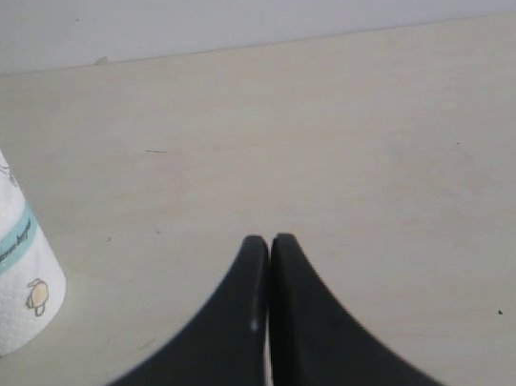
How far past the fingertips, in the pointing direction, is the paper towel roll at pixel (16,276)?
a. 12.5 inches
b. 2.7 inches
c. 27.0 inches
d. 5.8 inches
d. 5.8 inches
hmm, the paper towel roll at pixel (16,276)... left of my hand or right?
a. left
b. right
a. left
